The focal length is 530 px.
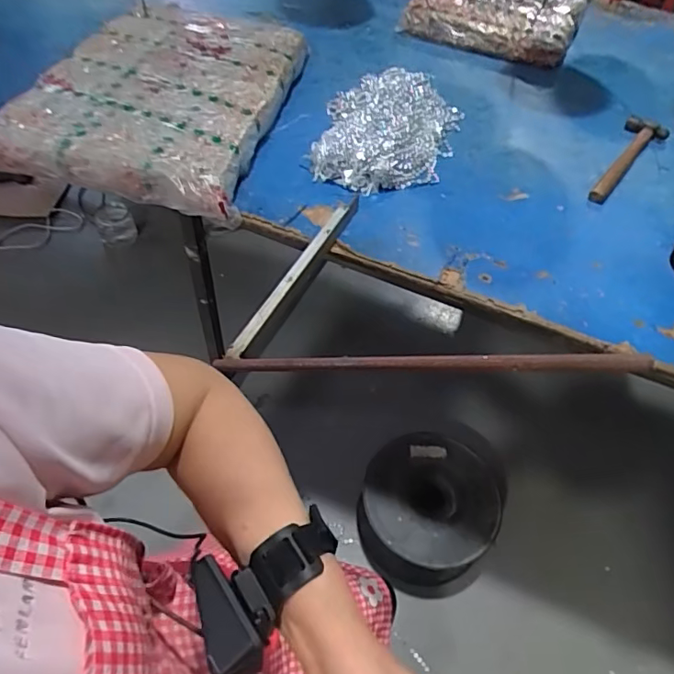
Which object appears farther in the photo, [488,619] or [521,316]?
[488,619]

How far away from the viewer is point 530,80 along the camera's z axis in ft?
3.78

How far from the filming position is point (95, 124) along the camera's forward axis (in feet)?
2.73

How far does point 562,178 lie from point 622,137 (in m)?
0.21

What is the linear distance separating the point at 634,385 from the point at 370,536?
84.9cm

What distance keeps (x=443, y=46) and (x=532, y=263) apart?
0.78 metres

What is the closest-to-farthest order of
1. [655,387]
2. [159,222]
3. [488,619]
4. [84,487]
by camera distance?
1. [84,487]
2. [488,619]
3. [655,387]
4. [159,222]

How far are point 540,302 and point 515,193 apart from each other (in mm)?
255

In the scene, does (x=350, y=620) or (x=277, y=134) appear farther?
(x=277, y=134)

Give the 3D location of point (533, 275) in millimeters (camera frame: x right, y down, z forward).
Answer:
(273, -85, 725)

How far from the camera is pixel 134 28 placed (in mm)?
1109

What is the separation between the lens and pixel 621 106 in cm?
111.5

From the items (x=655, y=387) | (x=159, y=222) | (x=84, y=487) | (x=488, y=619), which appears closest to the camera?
(x=84, y=487)

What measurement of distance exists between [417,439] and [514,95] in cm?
77.1

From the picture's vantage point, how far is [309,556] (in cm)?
31.0

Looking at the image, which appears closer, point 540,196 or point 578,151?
point 540,196

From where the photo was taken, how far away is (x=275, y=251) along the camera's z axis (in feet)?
5.98

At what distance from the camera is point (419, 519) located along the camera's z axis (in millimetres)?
1086

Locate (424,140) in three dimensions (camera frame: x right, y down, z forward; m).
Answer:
(0.154, -0.343, 0.928)

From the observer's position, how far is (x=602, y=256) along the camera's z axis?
0.77 m

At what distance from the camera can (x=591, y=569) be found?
1.15 m

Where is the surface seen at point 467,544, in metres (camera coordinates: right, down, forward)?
(0.265, 0.420, 1.045)

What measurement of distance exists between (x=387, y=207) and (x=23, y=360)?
63.2 centimetres
